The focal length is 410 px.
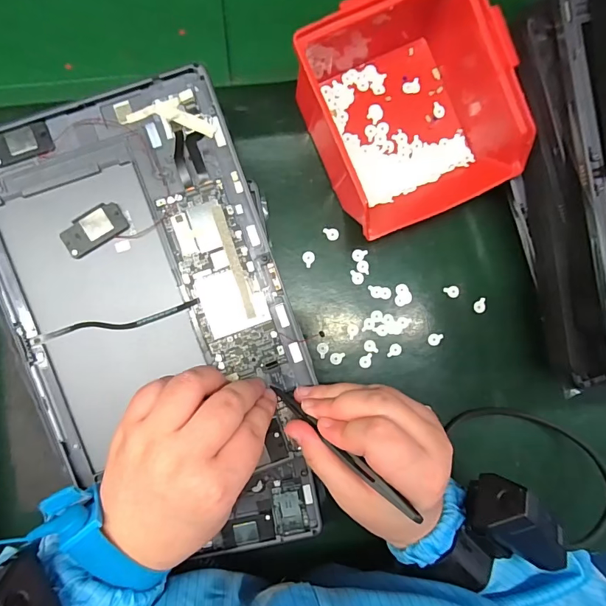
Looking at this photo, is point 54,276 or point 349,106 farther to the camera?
point 349,106

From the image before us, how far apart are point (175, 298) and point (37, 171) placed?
0.375ft

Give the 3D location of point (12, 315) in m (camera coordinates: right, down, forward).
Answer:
(-0.180, 0.008, 0.244)

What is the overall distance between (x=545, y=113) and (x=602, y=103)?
0.114 feet

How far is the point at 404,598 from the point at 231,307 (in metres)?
0.196

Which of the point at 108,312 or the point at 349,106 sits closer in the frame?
the point at 108,312

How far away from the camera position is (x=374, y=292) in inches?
12.86

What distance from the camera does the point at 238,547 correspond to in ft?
0.909

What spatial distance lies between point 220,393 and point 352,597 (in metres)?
0.138

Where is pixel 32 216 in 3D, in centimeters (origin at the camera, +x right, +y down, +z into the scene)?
(-16.9, -5.3, 25.2)

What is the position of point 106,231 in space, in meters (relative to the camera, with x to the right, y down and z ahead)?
(-0.124, -0.044, 0.256)

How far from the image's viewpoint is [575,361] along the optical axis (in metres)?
0.284

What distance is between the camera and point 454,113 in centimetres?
33.5

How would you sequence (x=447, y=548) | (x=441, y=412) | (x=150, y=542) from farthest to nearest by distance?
1. (x=441, y=412)
2. (x=447, y=548)
3. (x=150, y=542)

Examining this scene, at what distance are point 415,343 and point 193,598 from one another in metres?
0.228

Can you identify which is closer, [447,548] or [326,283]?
[447,548]

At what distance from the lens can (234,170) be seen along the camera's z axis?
0.266 m

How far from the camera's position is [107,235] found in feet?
0.840

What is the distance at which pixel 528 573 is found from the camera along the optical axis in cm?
26.0

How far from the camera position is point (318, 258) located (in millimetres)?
325

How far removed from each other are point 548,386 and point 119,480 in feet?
1.031

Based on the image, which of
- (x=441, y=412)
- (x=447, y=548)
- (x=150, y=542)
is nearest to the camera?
(x=150, y=542)

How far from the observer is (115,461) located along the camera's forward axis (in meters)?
0.205
